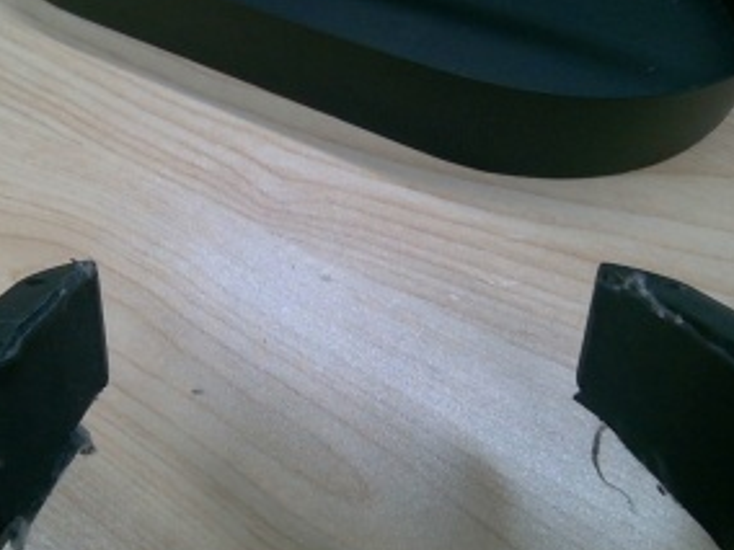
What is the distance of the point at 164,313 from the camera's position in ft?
0.443

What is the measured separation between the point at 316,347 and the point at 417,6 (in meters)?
0.143

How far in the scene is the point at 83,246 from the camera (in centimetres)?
14.3

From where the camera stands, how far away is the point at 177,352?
0.427ft

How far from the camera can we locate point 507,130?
155 millimetres

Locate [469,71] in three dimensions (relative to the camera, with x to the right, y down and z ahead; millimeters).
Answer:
(33, -68, 192)

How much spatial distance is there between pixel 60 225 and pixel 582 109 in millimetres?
141

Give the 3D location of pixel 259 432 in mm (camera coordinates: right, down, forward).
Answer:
(-24, 35, 122)

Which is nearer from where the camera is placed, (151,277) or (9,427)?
(9,427)

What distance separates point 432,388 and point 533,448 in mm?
24

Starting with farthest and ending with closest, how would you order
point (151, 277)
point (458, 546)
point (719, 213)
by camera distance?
point (719, 213) > point (151, 277) > point (458, 546)

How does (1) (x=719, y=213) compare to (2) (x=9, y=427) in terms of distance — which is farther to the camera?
(1) (x=719, y=213)

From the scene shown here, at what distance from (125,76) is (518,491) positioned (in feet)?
0.556

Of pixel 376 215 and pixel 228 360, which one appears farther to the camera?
pixel 376 215

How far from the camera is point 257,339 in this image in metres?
0.134

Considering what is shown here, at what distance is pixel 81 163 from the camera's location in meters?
0.159

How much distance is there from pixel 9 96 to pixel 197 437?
13.5 cm

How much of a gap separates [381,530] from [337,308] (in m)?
0.051

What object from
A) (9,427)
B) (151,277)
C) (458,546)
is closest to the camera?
(9,427)

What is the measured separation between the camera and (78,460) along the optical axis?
114 millimetres

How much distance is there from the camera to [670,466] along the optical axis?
0.276 feet

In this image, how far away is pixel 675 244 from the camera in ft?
0.524

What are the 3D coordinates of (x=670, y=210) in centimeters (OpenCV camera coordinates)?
(8.3, -1.8, 16.6)
